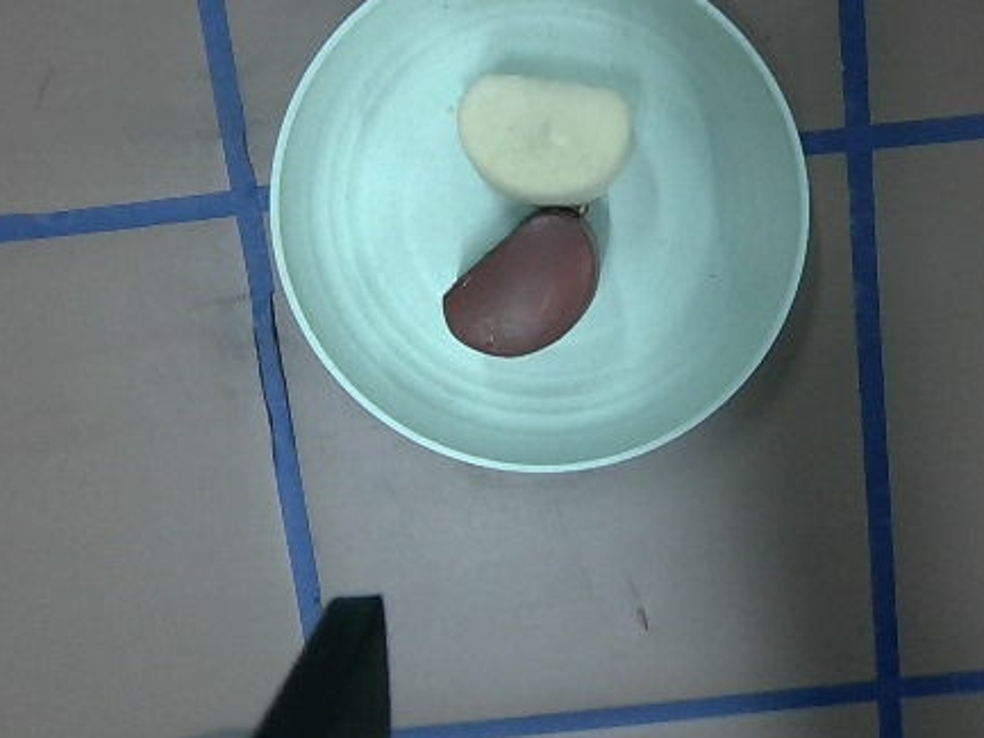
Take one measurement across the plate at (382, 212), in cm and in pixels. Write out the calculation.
True size ≈ 20.0 cm
Opposite edges: (271, 205), (807, 205)
Apparent size = 807 - 271 = 536 px
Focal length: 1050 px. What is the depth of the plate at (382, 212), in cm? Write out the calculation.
Depth = focal length * true size / apparent size = 1050 * 20.0 / 536 = 39.2 cm
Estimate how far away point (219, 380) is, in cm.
42.8
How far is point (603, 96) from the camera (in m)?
0.372
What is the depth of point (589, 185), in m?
0.371
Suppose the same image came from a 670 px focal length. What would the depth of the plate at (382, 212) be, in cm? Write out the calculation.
Depth = focal length * true size / apparent size = 670 * 20.0 / 536 = 25.0 cm
